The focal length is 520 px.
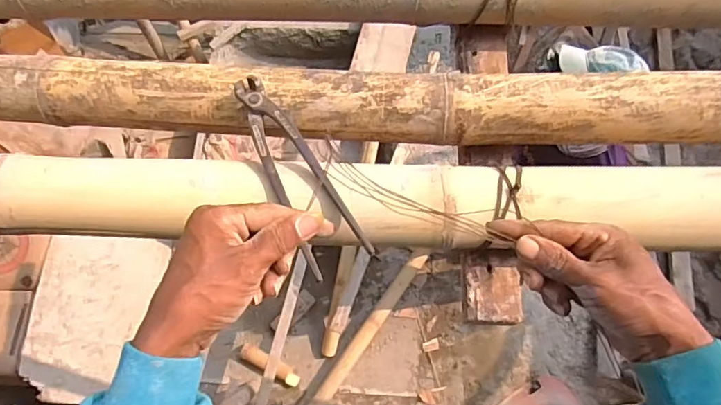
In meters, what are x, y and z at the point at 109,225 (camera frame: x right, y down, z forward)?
(-0.254, 0.023, 0.524)

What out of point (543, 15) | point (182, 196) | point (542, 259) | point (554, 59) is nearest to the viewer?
point (542, 259)

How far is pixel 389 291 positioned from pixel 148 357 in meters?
2.388

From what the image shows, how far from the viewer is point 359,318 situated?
2.635 m

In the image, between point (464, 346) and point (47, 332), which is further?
point (464, 346)

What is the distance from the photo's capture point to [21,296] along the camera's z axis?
2.150 meters

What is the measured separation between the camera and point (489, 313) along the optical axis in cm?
53.7

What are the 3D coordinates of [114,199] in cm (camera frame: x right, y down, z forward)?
(-24.7, -0.3, 51.9)

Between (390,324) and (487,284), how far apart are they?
7.043ft

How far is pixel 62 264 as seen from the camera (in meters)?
2.249

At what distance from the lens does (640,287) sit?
1.125 ft

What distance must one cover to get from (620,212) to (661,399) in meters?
0.198

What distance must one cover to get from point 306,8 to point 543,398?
2.385m

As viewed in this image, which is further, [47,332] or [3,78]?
[47,332]

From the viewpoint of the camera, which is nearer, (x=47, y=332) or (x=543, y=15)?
(x=543, y=15)

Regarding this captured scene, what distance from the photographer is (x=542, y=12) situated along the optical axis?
0.575 meters

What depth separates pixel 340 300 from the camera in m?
2.461

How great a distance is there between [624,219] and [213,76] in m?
0.434

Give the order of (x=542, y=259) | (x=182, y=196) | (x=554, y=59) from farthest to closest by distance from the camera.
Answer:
(x=554, y=59)
(x=182, y=196)
(x=542, y=259)

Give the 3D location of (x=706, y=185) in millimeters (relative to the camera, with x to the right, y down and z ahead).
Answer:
(323, -16, 489)

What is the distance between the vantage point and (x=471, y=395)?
2.505m

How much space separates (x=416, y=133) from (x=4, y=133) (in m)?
2.452

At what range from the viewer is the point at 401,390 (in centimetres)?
255.5
